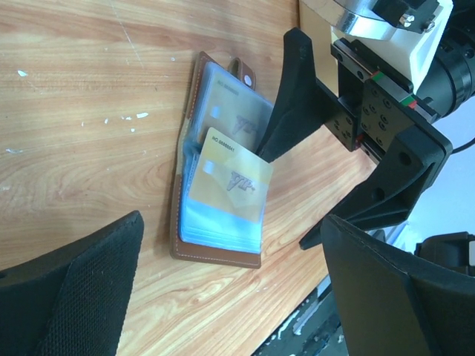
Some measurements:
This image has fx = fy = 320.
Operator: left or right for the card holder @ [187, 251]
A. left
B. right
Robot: A.
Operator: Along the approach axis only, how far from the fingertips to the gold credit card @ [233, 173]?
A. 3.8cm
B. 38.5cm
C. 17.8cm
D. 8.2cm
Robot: D.
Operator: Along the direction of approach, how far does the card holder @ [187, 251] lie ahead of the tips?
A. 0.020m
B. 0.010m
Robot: A.
